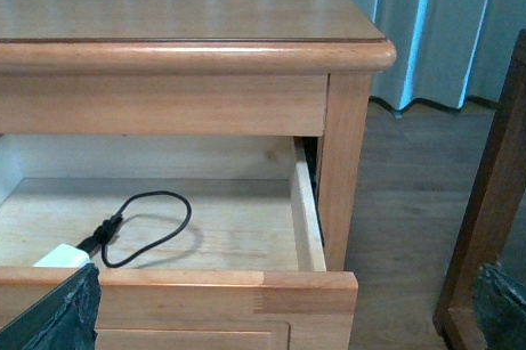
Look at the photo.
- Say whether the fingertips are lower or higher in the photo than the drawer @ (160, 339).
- higher
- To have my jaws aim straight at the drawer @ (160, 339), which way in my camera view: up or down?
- down
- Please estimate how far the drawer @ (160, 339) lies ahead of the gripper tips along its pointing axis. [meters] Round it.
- approx. 0.12m
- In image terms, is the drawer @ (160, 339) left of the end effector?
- yes
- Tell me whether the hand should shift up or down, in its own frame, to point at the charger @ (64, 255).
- down
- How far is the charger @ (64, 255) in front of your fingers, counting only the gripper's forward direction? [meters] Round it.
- approx. 0.25m
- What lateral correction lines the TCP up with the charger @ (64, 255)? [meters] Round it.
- 0.17m to the left
